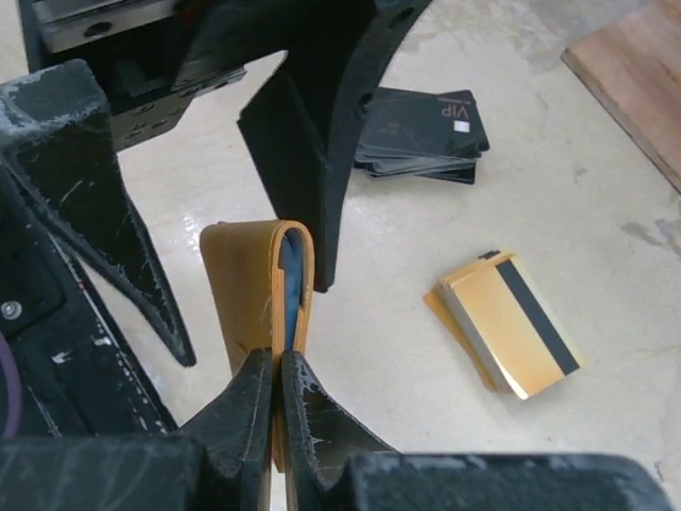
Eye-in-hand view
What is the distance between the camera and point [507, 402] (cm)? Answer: It's roughly 38.2 centimeters from the lens.
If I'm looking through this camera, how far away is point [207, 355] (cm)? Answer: 36.7 centimeters.
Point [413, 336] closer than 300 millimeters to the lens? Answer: no
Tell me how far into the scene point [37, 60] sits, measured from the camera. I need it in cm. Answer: The camera is 11.6 centimeters from point [37, 60].
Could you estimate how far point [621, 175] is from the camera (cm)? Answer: Roughly 45.5 centimeters from the viewpoint.
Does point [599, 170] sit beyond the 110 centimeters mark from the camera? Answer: no
